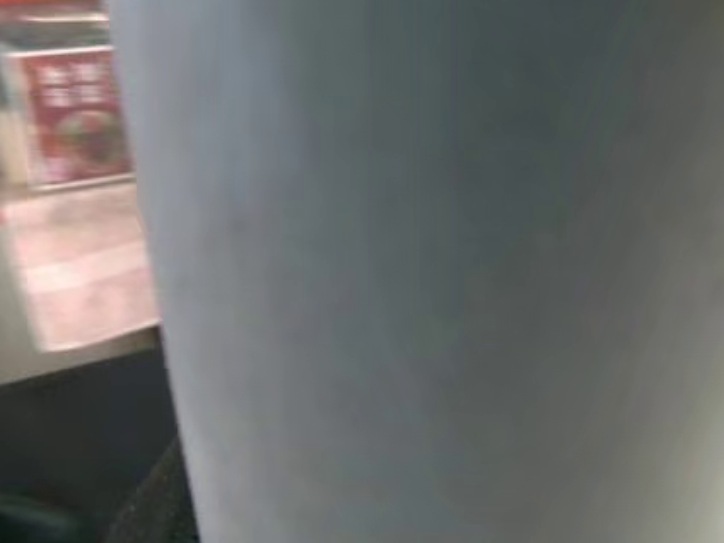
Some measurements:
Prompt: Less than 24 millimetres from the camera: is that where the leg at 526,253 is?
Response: no

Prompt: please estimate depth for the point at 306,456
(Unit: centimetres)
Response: Maybe 5 centimetres.

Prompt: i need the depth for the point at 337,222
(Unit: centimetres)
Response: It's 5 centimetres away.

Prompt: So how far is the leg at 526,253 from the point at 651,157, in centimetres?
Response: That's roughly 1 centimetre.

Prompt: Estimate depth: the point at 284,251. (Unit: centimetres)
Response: Looks like 5 centimetres.

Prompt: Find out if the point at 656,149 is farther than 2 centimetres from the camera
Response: yes

